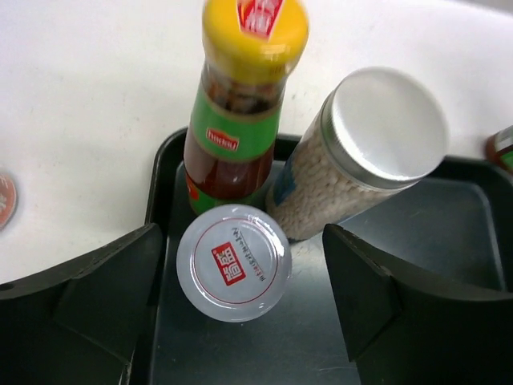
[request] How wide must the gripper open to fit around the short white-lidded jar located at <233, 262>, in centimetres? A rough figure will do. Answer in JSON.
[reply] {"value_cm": 6}
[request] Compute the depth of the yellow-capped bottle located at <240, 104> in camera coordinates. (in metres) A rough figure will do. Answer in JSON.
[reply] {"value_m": 0.11}
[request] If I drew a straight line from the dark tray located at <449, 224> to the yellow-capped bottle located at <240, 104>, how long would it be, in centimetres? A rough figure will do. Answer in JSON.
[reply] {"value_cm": 28}
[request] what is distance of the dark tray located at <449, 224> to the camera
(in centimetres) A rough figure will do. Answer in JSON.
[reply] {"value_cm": 30}
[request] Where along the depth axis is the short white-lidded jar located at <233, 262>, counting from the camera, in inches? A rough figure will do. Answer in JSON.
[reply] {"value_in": 6}
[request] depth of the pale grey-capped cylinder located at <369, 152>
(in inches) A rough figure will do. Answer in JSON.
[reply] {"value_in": 5}
